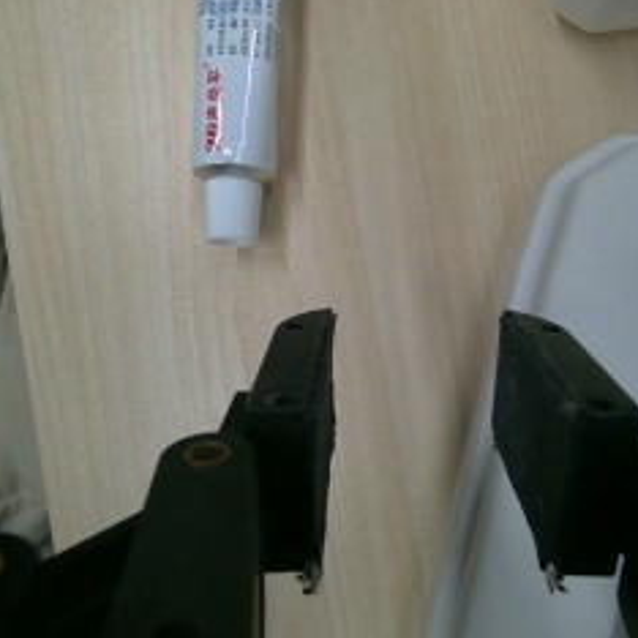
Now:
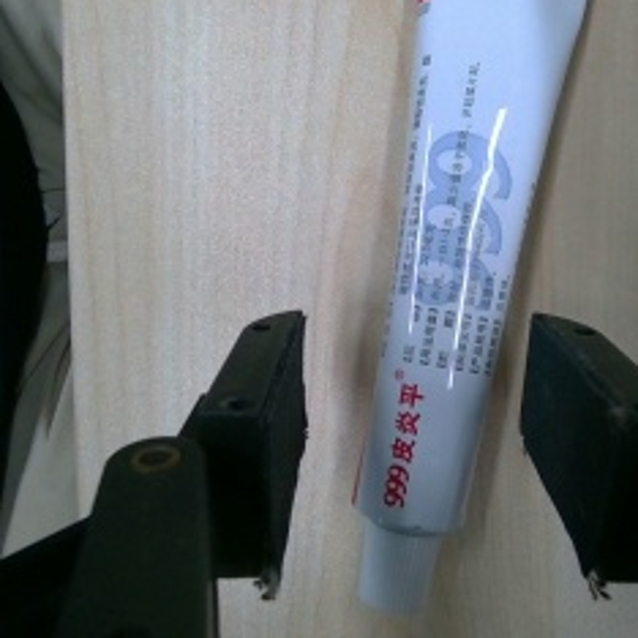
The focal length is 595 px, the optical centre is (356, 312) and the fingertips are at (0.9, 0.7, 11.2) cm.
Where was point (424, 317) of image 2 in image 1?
[217, 25]
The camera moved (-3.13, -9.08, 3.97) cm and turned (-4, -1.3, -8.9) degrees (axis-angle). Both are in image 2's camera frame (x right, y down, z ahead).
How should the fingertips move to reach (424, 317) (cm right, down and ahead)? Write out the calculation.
Match in image 1: (217, 25)
Lens distortion: small
With the camera's turn undone = (217, 25) rotated by (4, 1.3, 8.9) degrees = (277, -45)
Shift in y = -45 − 317 = -362 px
Pixels from centre = -45 − 312 = -357 px
Depth = (focal length × move down − pixels from centre × move ahead) ÷ shift = (595 × (-9.08) − (-357) × 3.97) ÷ (-362) = (-5402.6 − (-1417.29)) ÷ (-362) = -3985.31 ÷ (-362) = 11.0 cm
Right of the camera = (x − centre x) × depth ÷ focal length = (424 − 356) × 11.0 ÷ 595 = 1.3 cm
Down from the camera = (y − centre y) × depth ÷ focal length = (317 − 312) × 11.0 ÷ 595 = 0.1 cm
From the fingertips = (right, down, depth) − fingertips = (1.3, 0.1, 11.0) − (0.9, 0.7, 11.2) = (0.4, -0.6, -0.2) cm
Is that point where the fingertips would close? yes
